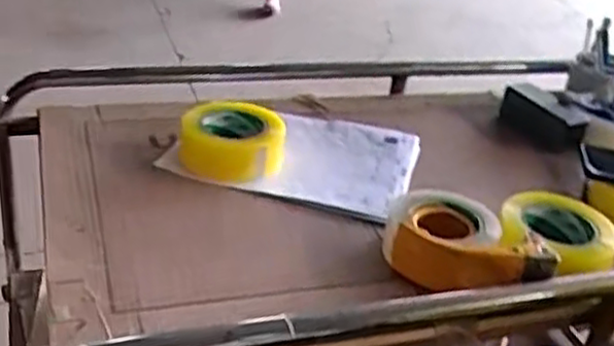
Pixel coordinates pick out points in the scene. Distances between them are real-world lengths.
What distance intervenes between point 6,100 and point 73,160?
0.122m

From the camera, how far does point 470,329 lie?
2.422 feet

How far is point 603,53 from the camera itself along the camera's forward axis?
3.999ft

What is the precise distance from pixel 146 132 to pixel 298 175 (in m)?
0.215

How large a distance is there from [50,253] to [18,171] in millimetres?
369

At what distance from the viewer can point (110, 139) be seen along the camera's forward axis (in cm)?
100.2

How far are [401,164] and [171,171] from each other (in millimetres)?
292

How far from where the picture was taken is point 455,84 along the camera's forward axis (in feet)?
4.095

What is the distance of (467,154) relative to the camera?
1.109 meters

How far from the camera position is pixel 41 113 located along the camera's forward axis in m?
1.024

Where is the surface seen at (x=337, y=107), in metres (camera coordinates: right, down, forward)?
(0.046, -0.098, 1.138)

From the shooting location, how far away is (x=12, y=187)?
1127 millimetres

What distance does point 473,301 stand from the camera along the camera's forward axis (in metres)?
0.698

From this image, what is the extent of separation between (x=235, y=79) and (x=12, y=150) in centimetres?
32.3

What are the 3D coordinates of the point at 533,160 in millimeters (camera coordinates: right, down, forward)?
(322, -18, 1077)

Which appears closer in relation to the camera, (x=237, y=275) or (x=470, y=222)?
(x=237, y=275)

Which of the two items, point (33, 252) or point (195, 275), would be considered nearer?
point (195, 275)

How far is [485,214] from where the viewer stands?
0.817 meters

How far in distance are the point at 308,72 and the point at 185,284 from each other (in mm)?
513

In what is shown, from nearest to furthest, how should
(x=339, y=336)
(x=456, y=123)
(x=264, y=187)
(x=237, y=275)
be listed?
(x=339, y=336) → (x=237, y=275) → (x=264, y=187) → (x=456, y=123)

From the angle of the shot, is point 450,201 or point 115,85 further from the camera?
point 115,85

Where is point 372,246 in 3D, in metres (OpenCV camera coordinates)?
(0.072, 0.081, 0.833)

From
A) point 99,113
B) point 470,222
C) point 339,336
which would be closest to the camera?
point 339,336
